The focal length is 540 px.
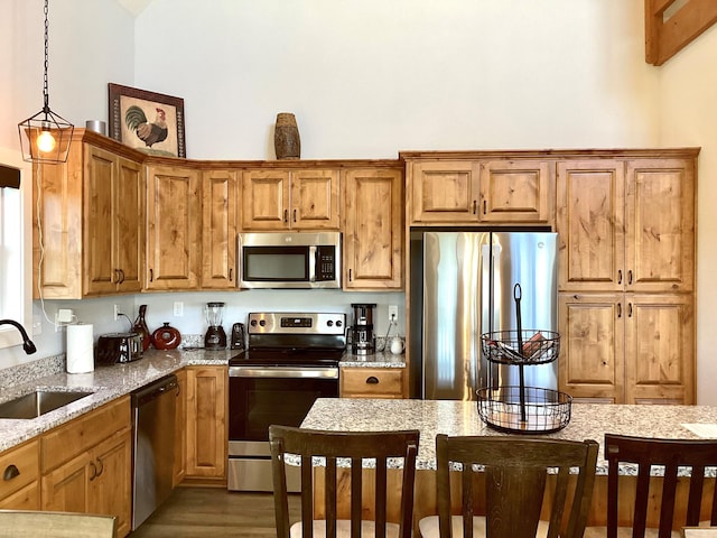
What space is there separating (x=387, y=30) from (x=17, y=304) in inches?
124

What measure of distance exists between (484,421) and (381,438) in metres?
0.69

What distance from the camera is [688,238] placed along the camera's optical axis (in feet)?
11.2

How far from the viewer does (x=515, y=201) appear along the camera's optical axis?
3510 mm

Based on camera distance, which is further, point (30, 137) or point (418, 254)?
point (418, 254)

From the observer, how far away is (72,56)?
3400mm

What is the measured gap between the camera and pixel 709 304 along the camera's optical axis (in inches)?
129

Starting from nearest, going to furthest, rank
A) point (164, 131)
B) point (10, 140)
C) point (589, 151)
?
point (10, 140) → point (589, 151) → point (164, 131)

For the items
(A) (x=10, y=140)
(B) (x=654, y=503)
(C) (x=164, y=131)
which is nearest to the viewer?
(B) (x=654, y=503)

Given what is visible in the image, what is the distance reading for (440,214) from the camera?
11.6 ft

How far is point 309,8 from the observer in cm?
420

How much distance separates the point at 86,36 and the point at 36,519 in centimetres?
336

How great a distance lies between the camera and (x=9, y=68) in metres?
2.79

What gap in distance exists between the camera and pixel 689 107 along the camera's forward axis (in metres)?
3.53

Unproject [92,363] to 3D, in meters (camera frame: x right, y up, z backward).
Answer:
(-1.57, -0.56, -3.18)

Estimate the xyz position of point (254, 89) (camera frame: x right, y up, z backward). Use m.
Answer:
(-0.81, 1.41, -4.23)

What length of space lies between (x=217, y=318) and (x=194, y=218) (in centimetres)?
82

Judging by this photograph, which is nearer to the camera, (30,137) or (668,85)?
(30,137)

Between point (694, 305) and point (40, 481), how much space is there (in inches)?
145

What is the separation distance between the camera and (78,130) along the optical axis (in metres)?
2.87

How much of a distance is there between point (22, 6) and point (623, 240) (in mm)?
3757

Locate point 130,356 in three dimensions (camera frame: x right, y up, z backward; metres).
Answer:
(-1.47, -0.57, -3.49)

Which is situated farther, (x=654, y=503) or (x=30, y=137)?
(x=30, y=137)
